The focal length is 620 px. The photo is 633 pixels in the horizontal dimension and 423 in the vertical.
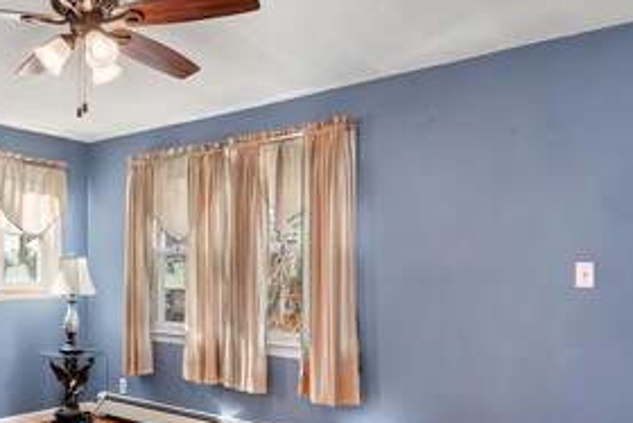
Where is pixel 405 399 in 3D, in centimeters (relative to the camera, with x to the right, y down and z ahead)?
(49, 111, 380)

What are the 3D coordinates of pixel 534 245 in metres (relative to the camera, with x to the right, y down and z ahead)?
(1.08, 0.19, 3.56)

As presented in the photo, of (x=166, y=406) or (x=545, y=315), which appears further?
(x=166, y=406)

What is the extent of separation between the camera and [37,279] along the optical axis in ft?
16.1

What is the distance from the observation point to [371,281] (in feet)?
13.0

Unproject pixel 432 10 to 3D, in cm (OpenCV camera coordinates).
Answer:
(49, -92, 310)

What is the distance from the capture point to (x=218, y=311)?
4.45m

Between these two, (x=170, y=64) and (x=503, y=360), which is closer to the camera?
(x=170, y=64)

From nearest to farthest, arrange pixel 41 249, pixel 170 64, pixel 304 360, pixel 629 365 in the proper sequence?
pixel 170 64 < pixel 629 365 < pixel 304 360 < pixel 41 249

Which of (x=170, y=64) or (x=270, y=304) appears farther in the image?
(x=270, y=304)

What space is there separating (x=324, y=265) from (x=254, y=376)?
0.96 metres

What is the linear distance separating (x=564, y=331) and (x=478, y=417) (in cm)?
65

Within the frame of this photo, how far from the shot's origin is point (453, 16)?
320 centimetres

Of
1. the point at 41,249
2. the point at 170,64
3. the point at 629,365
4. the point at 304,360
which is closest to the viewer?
the point at 170,64

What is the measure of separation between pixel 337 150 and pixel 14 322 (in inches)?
113

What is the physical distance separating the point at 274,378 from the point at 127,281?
1.49 metres

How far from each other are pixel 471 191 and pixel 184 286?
7.69ft

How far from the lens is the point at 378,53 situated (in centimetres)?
363

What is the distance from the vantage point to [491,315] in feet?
11.9

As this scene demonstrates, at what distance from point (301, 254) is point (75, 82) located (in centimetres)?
186

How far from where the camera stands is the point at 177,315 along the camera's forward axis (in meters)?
4.97

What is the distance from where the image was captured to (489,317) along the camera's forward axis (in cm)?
363

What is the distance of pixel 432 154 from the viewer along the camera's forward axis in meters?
3.88
